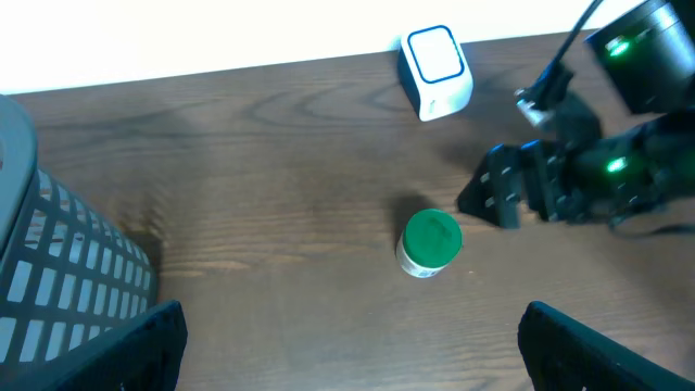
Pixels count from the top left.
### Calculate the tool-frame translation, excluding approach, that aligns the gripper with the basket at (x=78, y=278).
Move 22 centimeters to the left and 12 centimeters down.

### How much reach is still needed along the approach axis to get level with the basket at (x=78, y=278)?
Approximately 16 centimeters.

